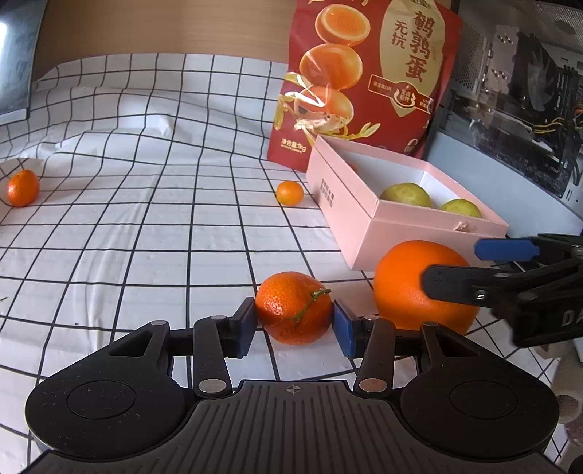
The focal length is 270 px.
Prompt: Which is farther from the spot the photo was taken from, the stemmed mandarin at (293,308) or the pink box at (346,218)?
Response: pink box

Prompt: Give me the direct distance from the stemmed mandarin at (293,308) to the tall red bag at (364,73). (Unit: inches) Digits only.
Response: 14

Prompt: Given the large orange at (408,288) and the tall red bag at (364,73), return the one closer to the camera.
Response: large orange

